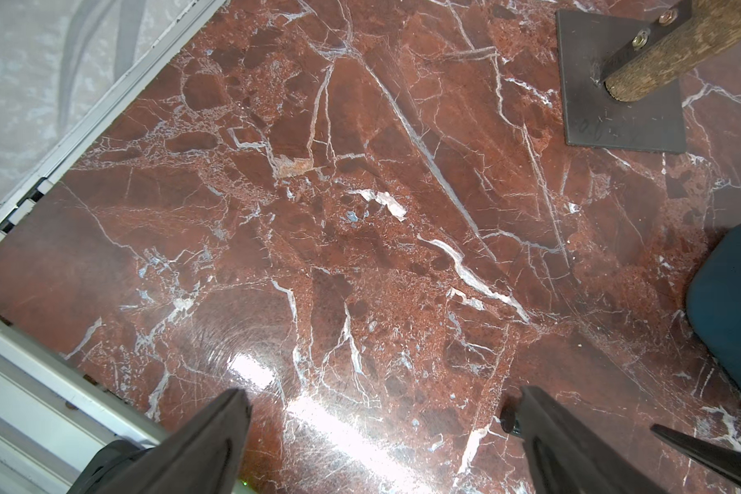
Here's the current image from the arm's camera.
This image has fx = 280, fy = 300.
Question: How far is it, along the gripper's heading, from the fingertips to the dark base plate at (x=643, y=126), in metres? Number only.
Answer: 0.254

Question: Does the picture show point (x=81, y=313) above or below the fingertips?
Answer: above

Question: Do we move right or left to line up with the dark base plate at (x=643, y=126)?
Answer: right

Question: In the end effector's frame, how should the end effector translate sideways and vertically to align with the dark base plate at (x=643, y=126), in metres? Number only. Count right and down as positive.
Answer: [0.280, -0.060]

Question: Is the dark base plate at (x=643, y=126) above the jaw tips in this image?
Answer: yes

